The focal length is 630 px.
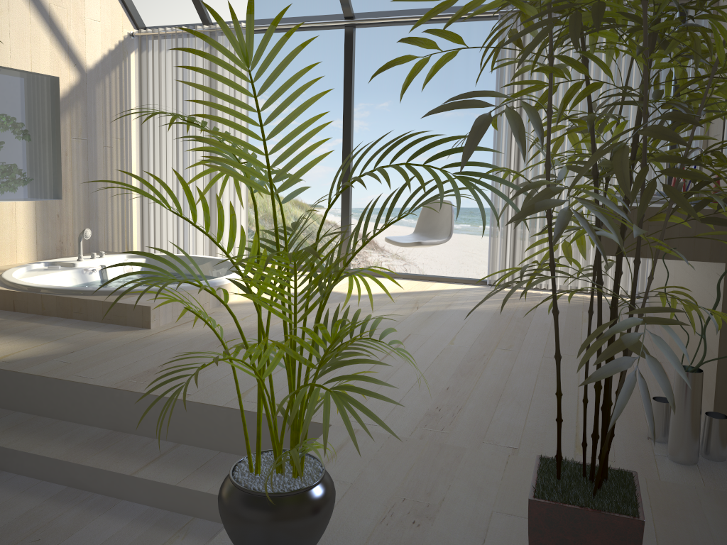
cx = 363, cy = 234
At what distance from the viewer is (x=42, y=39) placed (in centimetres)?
480

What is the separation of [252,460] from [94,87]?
15.5 ft

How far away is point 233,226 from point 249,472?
1.82 feet

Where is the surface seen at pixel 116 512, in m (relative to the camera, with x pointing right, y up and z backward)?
(-0.81, -0.91, -2.06)

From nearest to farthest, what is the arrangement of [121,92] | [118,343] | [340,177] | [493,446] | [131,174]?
[131,174] → [340,177] → [493,446] → [118,343] → [121,92]

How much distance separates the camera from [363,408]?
1.19 meters

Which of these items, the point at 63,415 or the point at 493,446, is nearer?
the point at 493,446

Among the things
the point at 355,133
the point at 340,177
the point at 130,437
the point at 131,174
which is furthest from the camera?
the point at 355,133

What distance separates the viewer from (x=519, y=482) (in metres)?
1.79

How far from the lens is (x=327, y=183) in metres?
15.3

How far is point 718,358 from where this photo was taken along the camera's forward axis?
6.32ft

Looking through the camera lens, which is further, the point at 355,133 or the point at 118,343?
the point at 355,133

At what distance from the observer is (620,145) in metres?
1.12

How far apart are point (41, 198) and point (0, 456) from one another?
121 inches

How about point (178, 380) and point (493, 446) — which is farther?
point (178, 380)

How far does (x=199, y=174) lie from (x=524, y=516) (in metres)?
1.23

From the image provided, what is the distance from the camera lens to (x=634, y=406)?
7.87 feet

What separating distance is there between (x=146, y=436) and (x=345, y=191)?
3.14 metres

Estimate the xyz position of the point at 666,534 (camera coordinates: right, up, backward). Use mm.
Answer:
(744, -736, -1545)

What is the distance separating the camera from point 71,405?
100 inches

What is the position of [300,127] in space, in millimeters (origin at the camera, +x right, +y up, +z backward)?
(-123, 211, -1233)

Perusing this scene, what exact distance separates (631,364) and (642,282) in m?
3.89

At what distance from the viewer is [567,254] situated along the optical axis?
1402 mm
